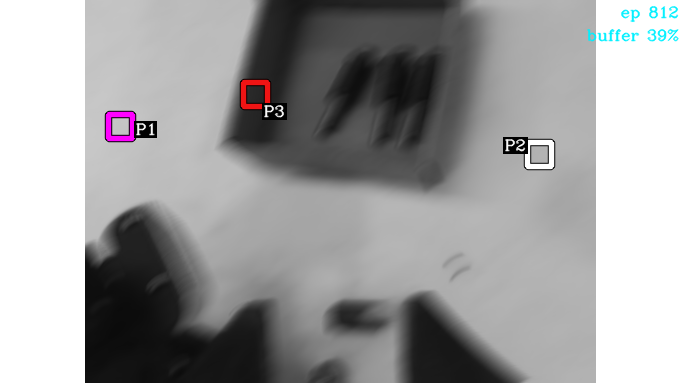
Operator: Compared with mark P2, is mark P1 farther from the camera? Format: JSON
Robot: {"estimate": true}
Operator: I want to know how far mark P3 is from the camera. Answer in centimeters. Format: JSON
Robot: {"estimate_cm": 37.8}
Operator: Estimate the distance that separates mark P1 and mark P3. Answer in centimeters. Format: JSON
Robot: {"estimate_cm": 14.2}
